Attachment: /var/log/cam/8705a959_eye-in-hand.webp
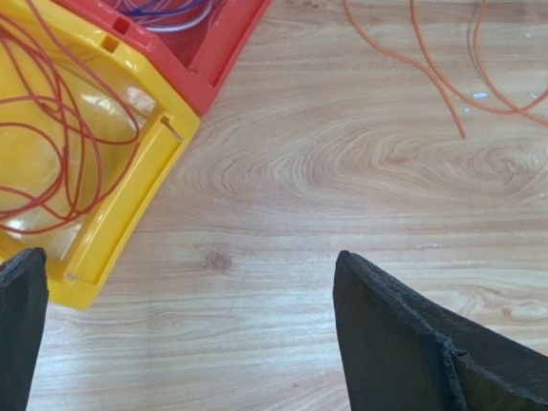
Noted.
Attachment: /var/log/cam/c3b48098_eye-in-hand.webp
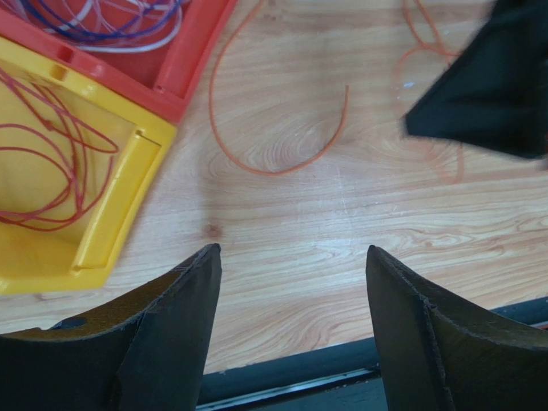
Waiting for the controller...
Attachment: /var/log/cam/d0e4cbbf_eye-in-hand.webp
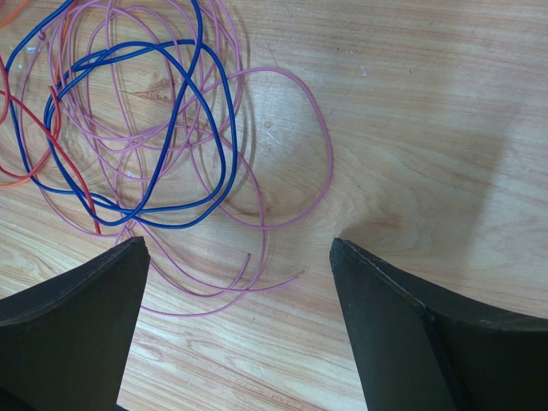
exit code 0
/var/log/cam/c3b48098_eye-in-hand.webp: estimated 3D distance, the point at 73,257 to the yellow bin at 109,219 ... 4 cm.
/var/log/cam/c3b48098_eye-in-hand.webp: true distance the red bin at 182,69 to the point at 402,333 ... 21 cm.
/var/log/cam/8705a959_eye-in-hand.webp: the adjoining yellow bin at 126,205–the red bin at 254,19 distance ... 12 cm.
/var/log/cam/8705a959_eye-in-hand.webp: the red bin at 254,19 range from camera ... 34 cm.
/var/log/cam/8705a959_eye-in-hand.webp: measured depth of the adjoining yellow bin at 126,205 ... 31 cm.
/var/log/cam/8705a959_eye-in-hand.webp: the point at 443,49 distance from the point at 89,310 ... 27 cm.
